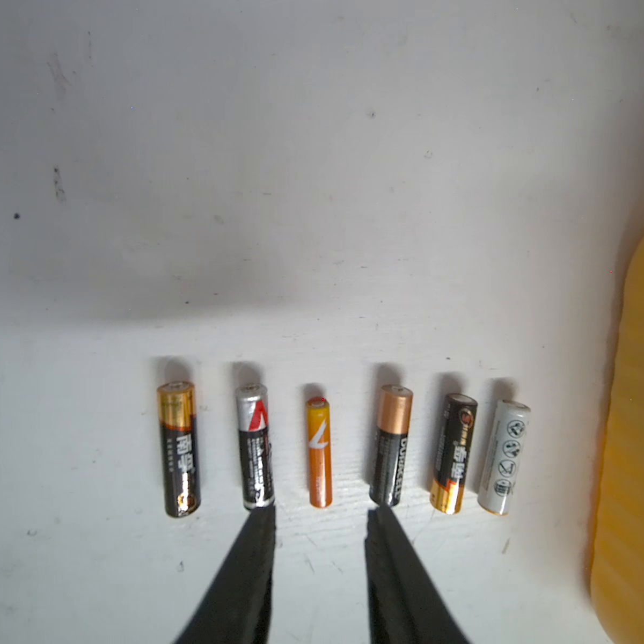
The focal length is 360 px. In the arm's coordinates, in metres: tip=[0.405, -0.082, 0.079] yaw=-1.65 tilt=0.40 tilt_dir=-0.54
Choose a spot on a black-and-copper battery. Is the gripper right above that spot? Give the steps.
Black-and-copper battery: pixel (176, 403)
Where the gripper would land: (297, 420)
Gap right in the image ≈ -0.047 m
Gap up in the image ≈ 0.014 m
Image right, in the arm's axes = (cos(yaw), sin(yaw)) = (cos(-1.65), sin(-1.65)) = (-0.079, -0.997)
Image up, in the arm's axes = (-sin(yaw), cos(yaw)) = (0.997, -0.079)
Move = gap right * image right + gap up * image up = -0.047 * (-0.079, -0.997) + 0.014 * (0.997, -0.079) = (0.018, 0.046) m
Target = tip + move = (0.405, -0.082) + (0.018, 0.046) = (0.423, -0.036) m
Distance to move = sqrt(0.018^2 + 0.046^2) = 0.049 m
Lined up (within 0.02 m)? 0.049 >= 0.02, so no
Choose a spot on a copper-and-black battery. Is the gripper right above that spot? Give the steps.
Copper-and-black battery: pixel (395, 396)
Where the gripper would land: (297, 420)
Gap right in the image ≈ 0.040 m
Gap up in the image ≈ 0.011 m
Image right, in the arm's axes = (cos(yaw), sin(yaw)) = (cos(-1.65), sin(-1.65)) = (-0.079, -0.997)
Image up, in the arm's axes = (-sin(yaw), cos(yaw)) = (0.997, -0.079)
Move = gap right * image right + gap up * image up = 0.040 * (-0.079, -0.997) + 0.011 * (0.997, -0.079) = (0.008, -0.041) m
Target = tip + move = (0.405, -0.082) + (0.008, -0.041) = (0.413, -0.123) m
Distance to move = sqrt(0.008^2 + (-0.041)^2) = 0.042 m
Lined up (within 0.02 m)? 0.042 >= 0.02, so no
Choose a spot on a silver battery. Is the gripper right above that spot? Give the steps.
Silver battery: pixel (506, 444)
Where the gripper would land: (297, 420)
Gap right in the image ≈ 0.093 m
Gap up in the image ≈ -0.012 m
Image right, in the arm's axes = (cos(yaw), sin(yaw)) = (cos(-1.65), sin(-1.65)) = (-0.079, -0.997)
Image up, in the arm's axes = (-sin(yaw), cos(yaw)) = (0.997, -0.079)
Move = gap right * image right + gap up * image up = 0.093 * (-0.079, -0.997) + (-0.012) * (0.997, -0.079) = (-0.019, -0.092) m
Target = tip + move = (0.405, -0.082) + (-0.019, -0.092) = (0.386, -0.174) m
Distance to move = sqrt((-0.019)^2 + (-0.092)^2) = 0.094 m
Lined up (within 0.02 m)? 0.094 >= 0.02, so no
